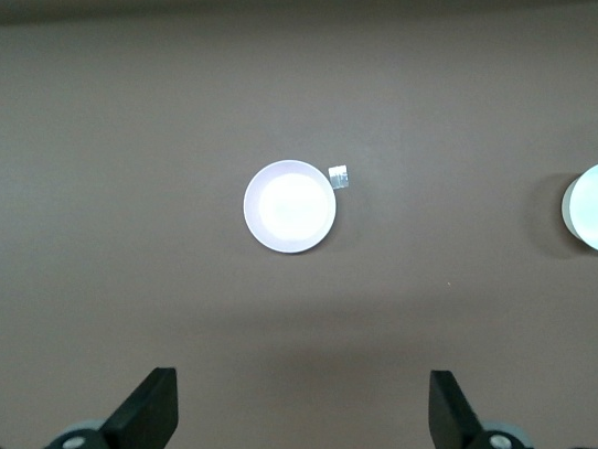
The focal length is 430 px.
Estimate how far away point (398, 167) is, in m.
0.59
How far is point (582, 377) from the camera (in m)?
0.58
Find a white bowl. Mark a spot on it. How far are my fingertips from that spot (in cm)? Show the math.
Where the fingertips would meet: at (305, 378), depth ≈ 16.4 cm
White bowl: at (290, 200), depth ≈ 59.3 cm
Ahead = object depth − fingertip depth = 59.3 − 16.4 = 42.9 cm
Right of the fingertips ≈ -4.7 cm
Down from the fingertips ≈ -8.5 cm
Distance = √(ahead² + right² + down²) = √(42.9² + (-4.7)² + (-8.5)²) = 44.0 cm
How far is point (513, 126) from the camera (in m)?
0.59
